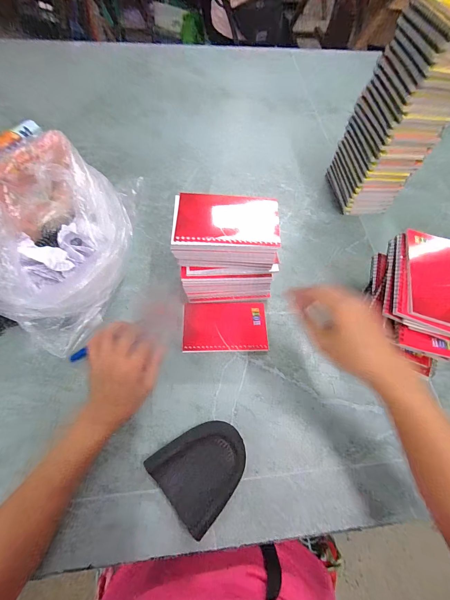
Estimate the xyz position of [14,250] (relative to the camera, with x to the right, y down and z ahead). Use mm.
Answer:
(-291, -68, 377)

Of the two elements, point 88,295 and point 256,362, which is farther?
point 256,362

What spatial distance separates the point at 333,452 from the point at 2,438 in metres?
0.43

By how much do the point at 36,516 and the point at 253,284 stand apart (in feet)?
1.19

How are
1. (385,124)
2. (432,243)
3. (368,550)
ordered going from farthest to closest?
(368,550)
(385,124)
(432,243)

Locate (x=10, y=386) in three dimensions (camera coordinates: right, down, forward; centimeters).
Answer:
(-30.1, 12.2, 38.4)

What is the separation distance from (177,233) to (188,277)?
7.3 cm

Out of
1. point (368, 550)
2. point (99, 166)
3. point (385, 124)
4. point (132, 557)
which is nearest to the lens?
point (132, 557)

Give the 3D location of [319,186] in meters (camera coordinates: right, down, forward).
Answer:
(0.207, -0.249, 0.599)

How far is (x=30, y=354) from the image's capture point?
0.40 meters

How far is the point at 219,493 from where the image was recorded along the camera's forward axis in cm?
31.7

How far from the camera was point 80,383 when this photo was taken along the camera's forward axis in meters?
0.38

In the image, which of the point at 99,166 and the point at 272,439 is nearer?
the point at 272,439

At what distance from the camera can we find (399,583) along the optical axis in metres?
0.92

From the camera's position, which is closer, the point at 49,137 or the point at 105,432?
the point at 105,432

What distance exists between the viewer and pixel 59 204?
493 millimetres

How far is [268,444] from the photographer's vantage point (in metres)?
0.37

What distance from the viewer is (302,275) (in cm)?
49.0

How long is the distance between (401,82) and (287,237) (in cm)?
27.5

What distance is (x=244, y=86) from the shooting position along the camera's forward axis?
0.80m

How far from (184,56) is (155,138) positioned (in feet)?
1.25

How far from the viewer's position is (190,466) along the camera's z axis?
1.083ft

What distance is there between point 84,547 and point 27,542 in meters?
0.07
